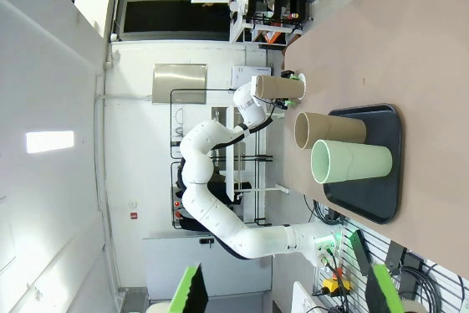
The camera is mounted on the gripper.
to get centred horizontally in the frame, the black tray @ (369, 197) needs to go left.
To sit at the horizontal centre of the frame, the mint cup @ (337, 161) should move left.
